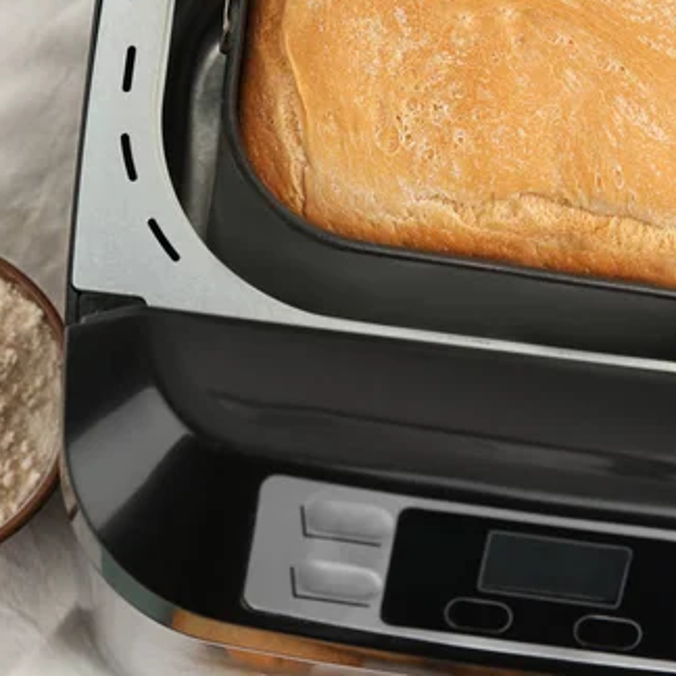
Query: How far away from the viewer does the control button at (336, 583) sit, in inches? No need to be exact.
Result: around 28 inches
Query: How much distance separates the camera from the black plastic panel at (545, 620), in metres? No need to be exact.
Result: around 0.71 metres
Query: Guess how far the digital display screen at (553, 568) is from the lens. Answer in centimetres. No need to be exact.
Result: around 70 centimetres
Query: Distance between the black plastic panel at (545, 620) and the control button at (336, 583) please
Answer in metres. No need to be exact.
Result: around 0.07 metres
